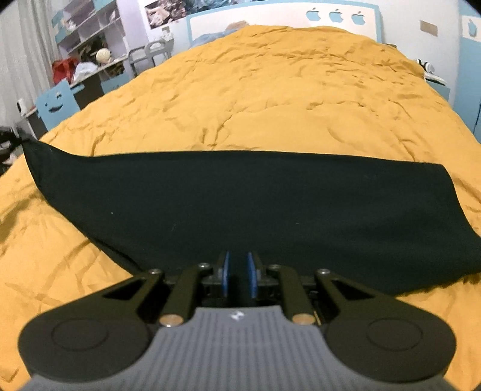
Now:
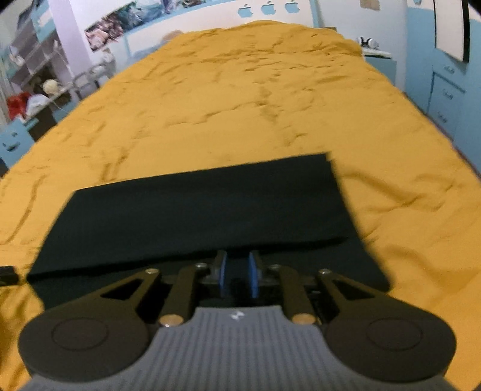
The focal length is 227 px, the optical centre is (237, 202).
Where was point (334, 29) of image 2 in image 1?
[395, 47]
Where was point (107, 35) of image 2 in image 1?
[169, 14]
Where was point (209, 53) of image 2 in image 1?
[281, 48]
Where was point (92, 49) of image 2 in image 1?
[151, 25]
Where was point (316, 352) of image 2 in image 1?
on the gripper
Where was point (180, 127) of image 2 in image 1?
[285, 110]
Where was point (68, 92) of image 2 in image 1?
[121, 63]
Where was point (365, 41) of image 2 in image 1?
[423, 64]
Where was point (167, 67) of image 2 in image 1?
[238, 54]
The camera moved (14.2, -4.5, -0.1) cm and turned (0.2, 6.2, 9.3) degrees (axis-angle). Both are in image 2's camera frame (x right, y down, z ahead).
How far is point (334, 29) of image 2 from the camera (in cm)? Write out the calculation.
In image 1: (395, 47)
Lens distortion: too large to triangulate
Estimated depth ≈ 120.0 cm
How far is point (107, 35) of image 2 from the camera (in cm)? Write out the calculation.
In image 1: (169, 14)
Lens distortion: too large to triangulate
Estimated depth ≈ 135.2 cm
